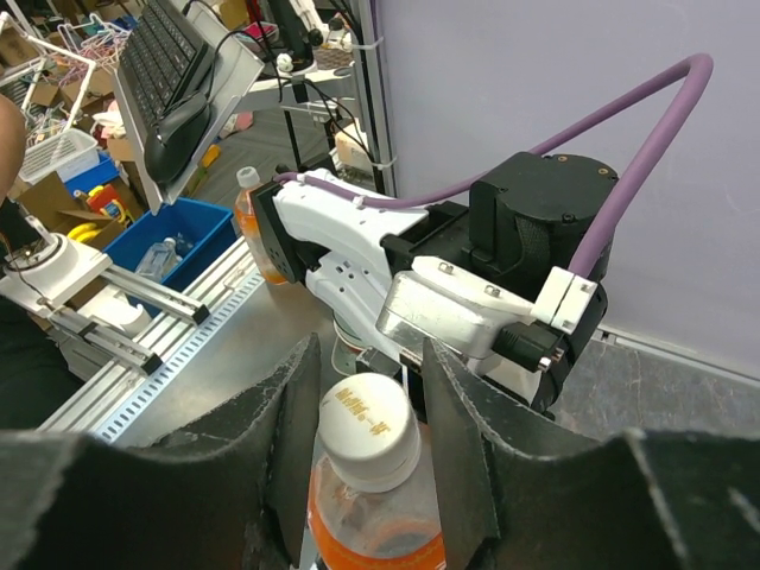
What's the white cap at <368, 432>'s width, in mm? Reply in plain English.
Around 27 millimetres, I'd say.

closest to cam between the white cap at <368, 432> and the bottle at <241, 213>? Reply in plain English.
Looks like the white cap.

